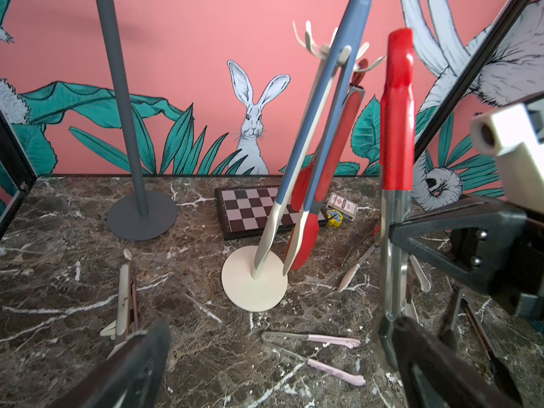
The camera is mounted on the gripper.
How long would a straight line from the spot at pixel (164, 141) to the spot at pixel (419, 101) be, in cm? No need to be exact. ~82 cm
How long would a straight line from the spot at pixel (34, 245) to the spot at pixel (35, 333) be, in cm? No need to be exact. ~16 cm
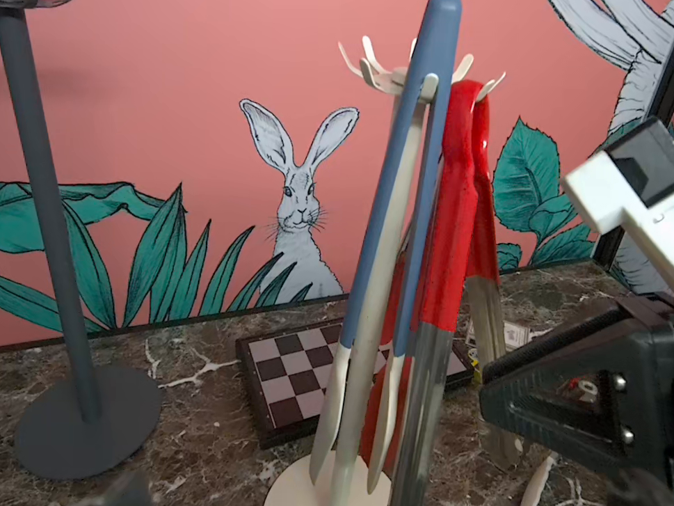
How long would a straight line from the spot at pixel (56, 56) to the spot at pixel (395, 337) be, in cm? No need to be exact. ~48 cm
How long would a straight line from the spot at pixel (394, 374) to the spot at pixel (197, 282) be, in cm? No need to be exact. ~49 cm
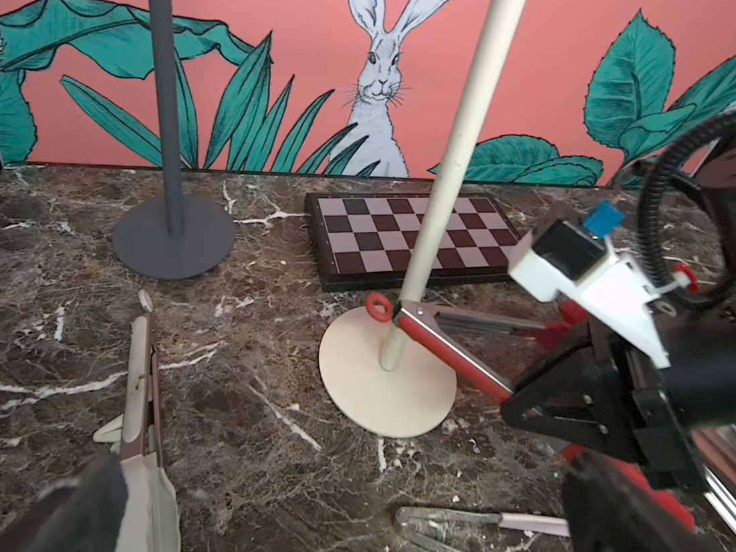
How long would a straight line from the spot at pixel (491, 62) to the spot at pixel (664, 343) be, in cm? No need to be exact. ~18 cm
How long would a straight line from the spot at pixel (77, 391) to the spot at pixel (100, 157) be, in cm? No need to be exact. ~36 cm
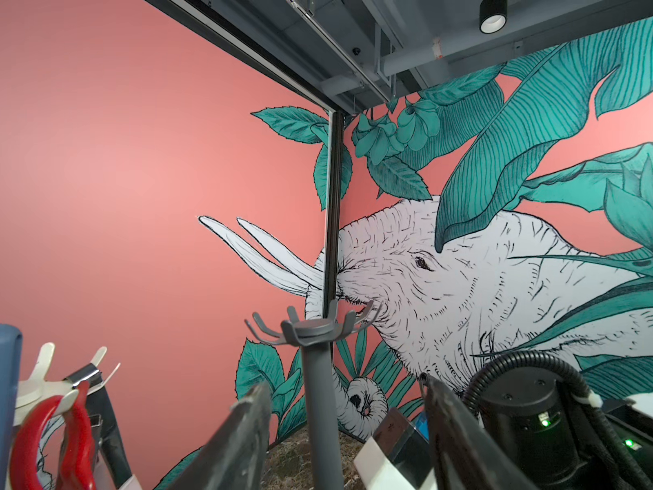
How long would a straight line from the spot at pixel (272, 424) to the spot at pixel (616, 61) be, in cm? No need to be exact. ~112 cm
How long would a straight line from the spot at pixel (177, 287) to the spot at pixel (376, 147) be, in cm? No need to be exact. ~65 cm
